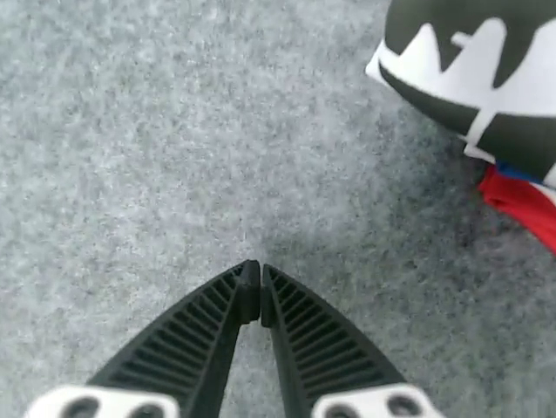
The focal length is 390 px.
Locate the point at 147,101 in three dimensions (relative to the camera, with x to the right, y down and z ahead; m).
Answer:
(-0.048, -0.039, 0.146)

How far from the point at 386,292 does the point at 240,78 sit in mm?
93

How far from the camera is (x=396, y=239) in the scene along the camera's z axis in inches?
5.39

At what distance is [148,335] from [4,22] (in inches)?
5.45

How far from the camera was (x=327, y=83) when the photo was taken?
144 millimetres

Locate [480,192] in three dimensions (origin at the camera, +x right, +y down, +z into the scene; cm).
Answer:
(7.1, -0.6, 13.7)

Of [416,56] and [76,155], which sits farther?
[76,155]

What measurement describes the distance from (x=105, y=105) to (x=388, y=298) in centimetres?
12.3

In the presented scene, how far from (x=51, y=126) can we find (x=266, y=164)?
8.0 centimetres

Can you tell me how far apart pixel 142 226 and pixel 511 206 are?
0.126m

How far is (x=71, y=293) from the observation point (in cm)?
14.0

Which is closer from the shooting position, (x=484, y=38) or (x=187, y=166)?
(x=484, y=38)

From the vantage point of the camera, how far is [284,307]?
0.357 feet

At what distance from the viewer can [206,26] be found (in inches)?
5.82

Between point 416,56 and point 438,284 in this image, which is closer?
point 416,56

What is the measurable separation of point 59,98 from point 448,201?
0.146 meters

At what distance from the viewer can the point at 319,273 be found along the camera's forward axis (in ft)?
0.449

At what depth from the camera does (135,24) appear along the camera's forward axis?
14.9cm

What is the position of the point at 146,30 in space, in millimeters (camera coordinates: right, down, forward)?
(-49, -66, 148)

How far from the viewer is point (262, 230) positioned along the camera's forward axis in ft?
0.457

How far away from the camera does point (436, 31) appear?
9.1 centimetres
